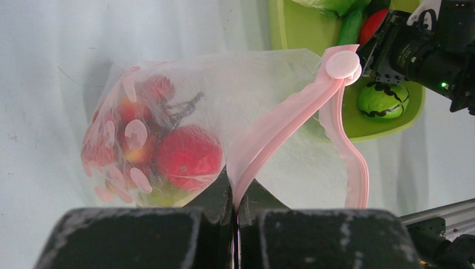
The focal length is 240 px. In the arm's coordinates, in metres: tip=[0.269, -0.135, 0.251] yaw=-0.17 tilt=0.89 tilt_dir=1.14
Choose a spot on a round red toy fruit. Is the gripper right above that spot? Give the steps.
Round red toy fruit: pixel (190, 172)
Where the gripper would land: (190, 144)
Error right in the image ≈ -0.013 m
Error up in the image ≈ -0.026 m
Image right, in the arm's axes = (cos(yaw), sin(yaw)) = (cos(-0.17), sin(-0.17)) = (0.986, -0.169)
Image up, in the arm's axes = (-sin(yaw), cos(yaw)) = (0.169, 0.986)
Move = error right × image right + error up × image up = -0.013 × (0.986, -0.169) + (-0.026) × (0.169, 0.986) = (-0.017, -0.023) m
Target = tip + move = (0.269, -0.135) + (-0.017, -0.023) = (0.252, -0.158) m
Length of the move = √((-0.017)² + (-0.023)²) = 0.029 m
Lined up (within 0.02 m)? 0.029 ≥ 0.02, so no
